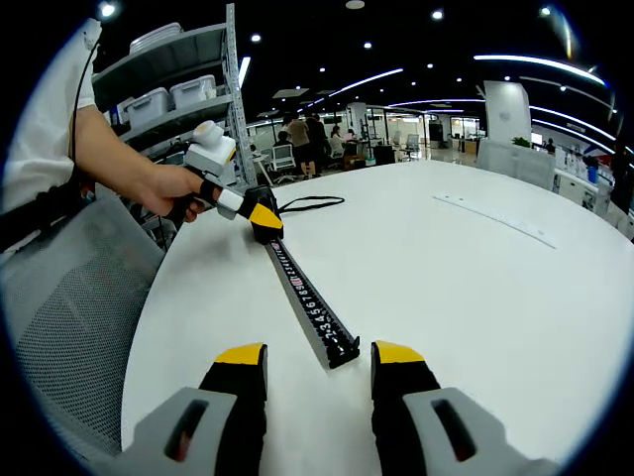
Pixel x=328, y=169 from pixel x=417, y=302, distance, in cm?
484.0 cm

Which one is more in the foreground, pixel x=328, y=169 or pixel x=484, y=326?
Pixel x=484, y=326

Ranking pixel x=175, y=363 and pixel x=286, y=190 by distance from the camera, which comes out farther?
Pixel x=286, y=190

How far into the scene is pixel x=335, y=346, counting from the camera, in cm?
13.4 cm

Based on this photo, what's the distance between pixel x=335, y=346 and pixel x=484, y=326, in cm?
12.9 cm

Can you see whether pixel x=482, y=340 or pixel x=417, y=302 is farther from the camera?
Pixel x=417, y=302

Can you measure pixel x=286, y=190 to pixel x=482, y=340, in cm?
60.9 cm

